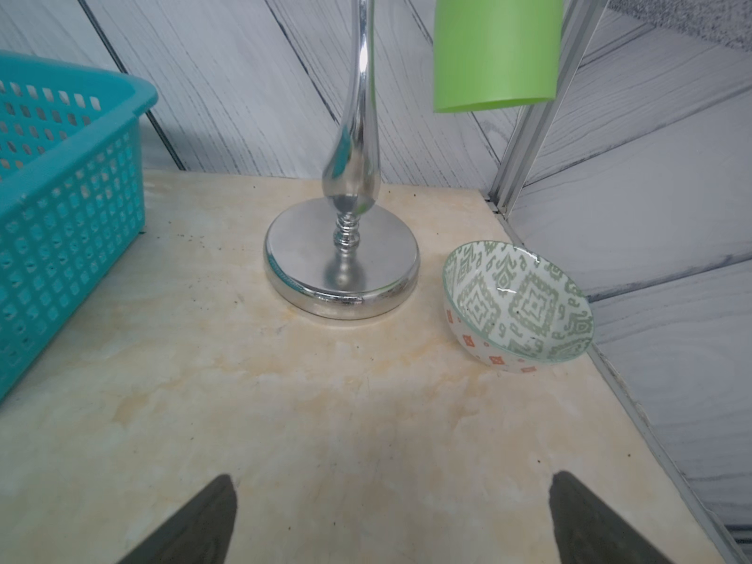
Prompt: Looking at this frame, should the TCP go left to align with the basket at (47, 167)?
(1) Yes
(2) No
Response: 1

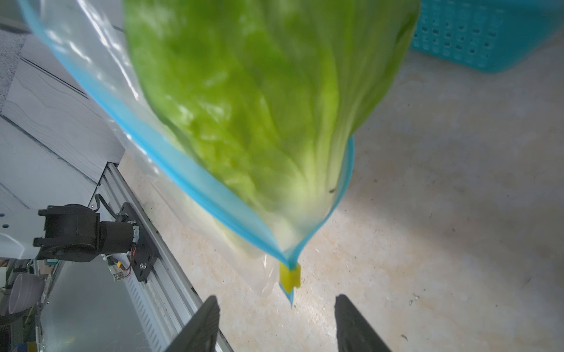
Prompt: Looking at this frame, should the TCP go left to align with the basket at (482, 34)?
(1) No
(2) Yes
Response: 1

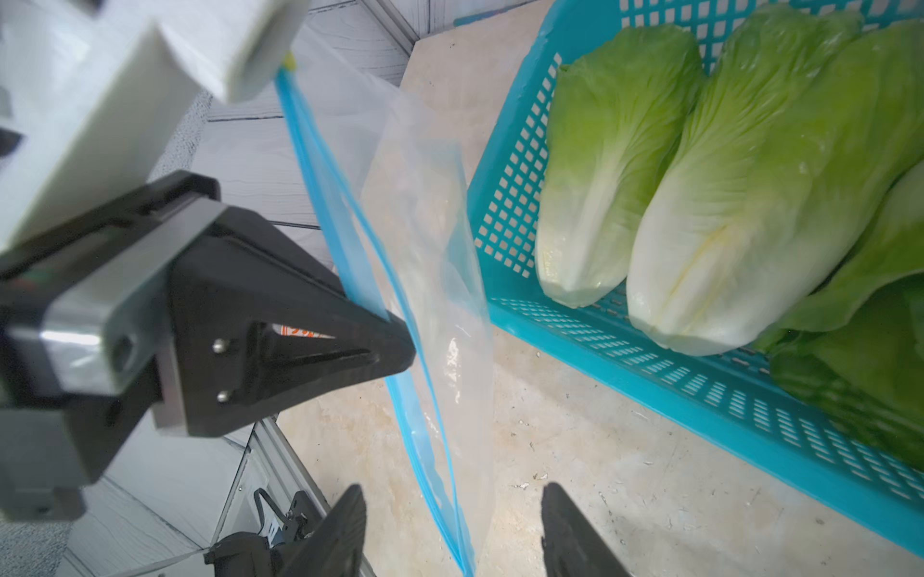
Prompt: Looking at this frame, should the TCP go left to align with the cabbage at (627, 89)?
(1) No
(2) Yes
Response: 1

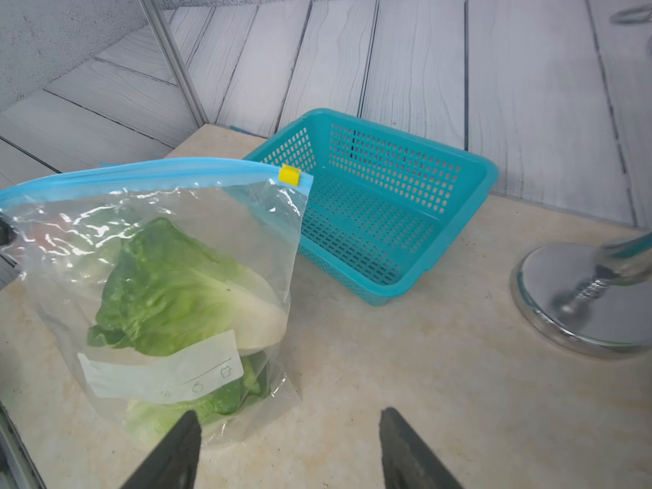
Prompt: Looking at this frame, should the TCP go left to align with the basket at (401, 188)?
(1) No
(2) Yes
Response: 1

